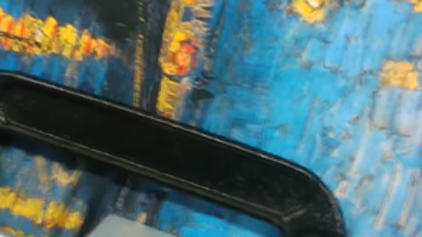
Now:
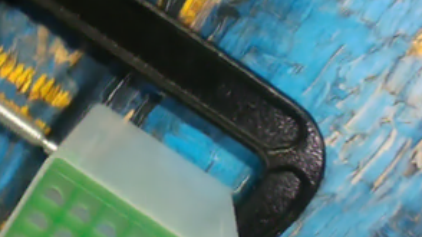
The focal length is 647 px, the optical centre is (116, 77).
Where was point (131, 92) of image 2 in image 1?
[136, 196]
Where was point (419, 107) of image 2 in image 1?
[413, 134]
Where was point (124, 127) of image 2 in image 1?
[139, 231]
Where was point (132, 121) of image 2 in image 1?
[147, 223]
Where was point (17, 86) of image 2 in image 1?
[32, 220]
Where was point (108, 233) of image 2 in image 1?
out of view
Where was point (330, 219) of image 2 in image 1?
out of view
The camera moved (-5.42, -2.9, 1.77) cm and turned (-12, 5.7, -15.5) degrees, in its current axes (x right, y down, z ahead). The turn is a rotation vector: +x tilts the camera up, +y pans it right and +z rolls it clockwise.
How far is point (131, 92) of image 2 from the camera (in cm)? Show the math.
Same point in image 1: (136, 196)
Lens distortion: small
With the camera's turn undone = (136, 196) rotated by (12, -5.7, 15.5) degrees = (58, 53)
Shift in x = 58 − 131 = -73 px
Pixels from centre = 58 − 116 = -58 px
Depth = (focal length × move right − pixels from centre × move ahead) / shift = (647 × (-5.42) − (-58) × 1.77) / (-73) = (-3506.74 − (-102.66)) / (-73) = -3404.08 / (-73) = 46.6 cm
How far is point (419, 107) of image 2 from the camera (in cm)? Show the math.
Same point in image 1: (413, 134)
Lens distortion: small
With the camera's turn undone = (413, 134) rotated by (12, -5.7, 15.5) degrees = (330, 66)
Shift in x = 330 − 419 = -89 px
Pixels from centre = 330 − 116 = 214 px
Depth = (focal length × move right − pixels from centre × move ahead) / shift = (647 × (-5.42) − 214 × 1.77) / (-89) = (-3506.74 − 378.78) / (-89) = -3885.52 / (-89) = 43.7 cm
